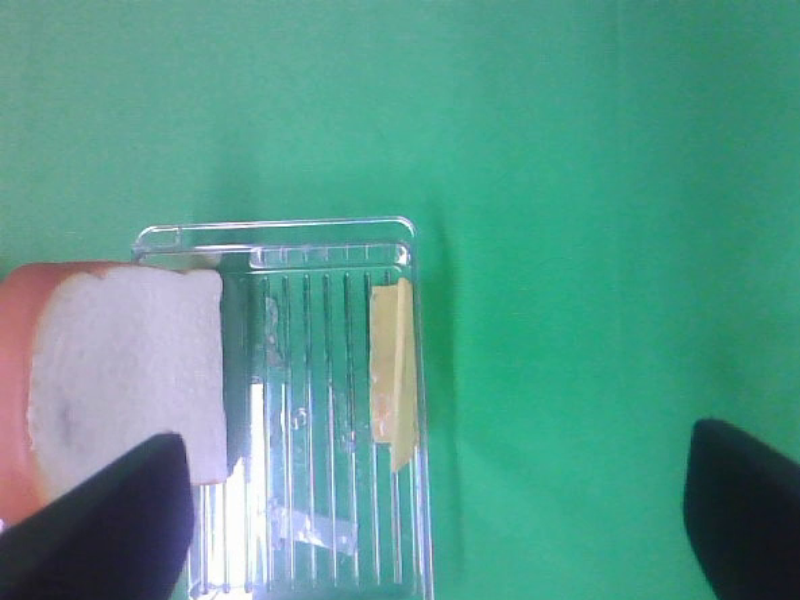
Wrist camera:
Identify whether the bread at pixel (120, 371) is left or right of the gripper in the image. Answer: Left
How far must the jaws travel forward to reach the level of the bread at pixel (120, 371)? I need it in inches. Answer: Approx. 5 inches
